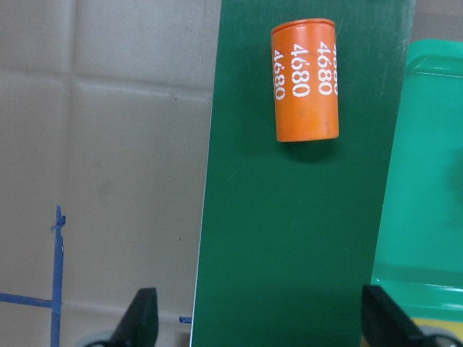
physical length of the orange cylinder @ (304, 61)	8.1 centimeters
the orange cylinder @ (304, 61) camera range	22.8 centimeters
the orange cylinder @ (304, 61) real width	4.5 centimeters
